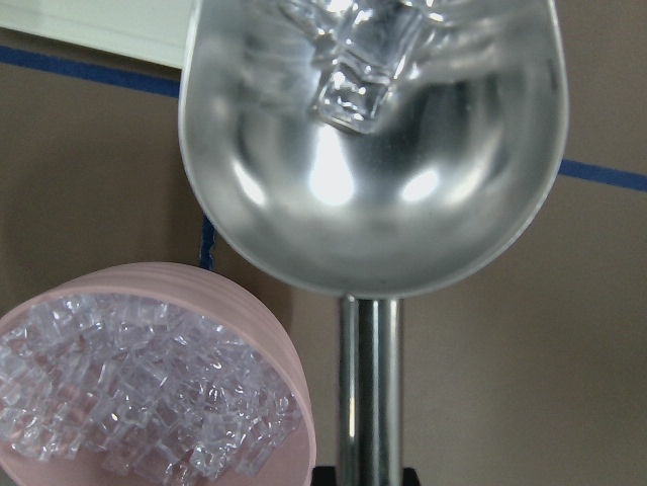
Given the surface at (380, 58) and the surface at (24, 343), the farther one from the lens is the surface at (24, 343).
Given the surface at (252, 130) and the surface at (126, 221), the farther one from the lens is the surface at (126, 221).
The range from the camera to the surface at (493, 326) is 33 centimetres.
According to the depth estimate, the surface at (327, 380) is 36 centimetres from the camera.
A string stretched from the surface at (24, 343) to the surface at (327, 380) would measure 20 centimetres.
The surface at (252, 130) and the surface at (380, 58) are 5 centimetres apart.
